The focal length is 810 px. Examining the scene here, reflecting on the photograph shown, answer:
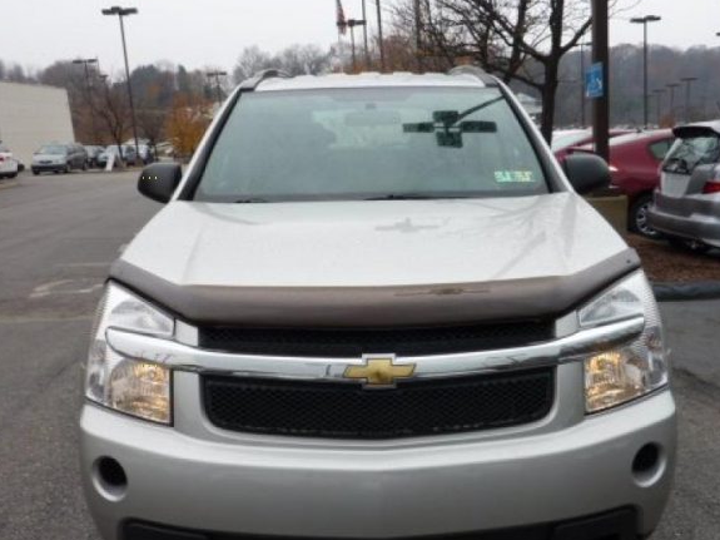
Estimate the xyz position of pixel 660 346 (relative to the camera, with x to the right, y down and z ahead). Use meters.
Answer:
(0.92, 0.23, 2.44)

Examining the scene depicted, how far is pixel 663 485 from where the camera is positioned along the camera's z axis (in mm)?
2336

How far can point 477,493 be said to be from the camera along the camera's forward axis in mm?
2123

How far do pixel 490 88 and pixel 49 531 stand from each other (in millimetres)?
2924

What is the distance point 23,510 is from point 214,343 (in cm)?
185

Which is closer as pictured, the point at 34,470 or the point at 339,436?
the point at 339,436

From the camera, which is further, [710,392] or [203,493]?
[710,392]

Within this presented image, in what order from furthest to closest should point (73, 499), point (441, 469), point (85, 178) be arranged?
point (85, 178) → point (73, 499) → point (441, 469)

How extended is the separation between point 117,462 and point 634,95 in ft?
228

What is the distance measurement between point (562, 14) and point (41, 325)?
7.26m

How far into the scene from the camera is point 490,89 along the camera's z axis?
4156 mm

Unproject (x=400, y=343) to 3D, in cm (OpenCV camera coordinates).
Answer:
(11, 20, 221)

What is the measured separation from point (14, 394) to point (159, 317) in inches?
131

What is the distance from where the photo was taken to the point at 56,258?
36.9 ft

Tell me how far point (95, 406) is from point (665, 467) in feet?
5.58

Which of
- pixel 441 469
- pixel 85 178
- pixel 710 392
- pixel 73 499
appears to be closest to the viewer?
pixel 441 469

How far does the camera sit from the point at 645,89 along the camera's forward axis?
50.5 meters

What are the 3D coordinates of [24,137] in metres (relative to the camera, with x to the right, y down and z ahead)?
(-25.41, -10.03, 62.86)

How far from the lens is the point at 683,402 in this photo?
4.63 metres

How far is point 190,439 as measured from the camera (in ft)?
7.40

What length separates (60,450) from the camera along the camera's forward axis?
4.21 m

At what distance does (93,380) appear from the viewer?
8.05 ft
